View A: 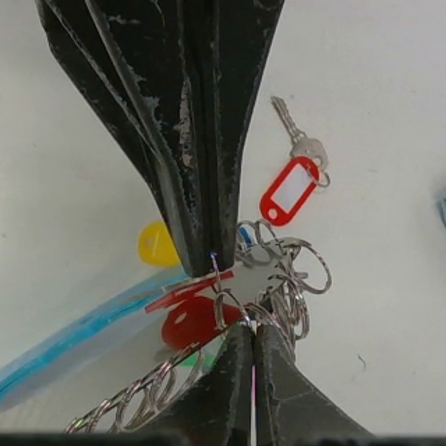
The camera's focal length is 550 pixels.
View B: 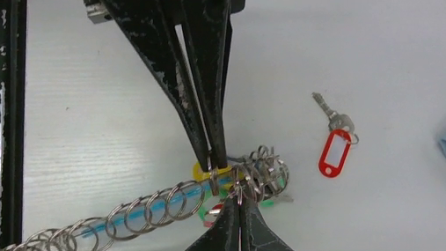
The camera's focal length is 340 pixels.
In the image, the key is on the right.
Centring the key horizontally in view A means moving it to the left.
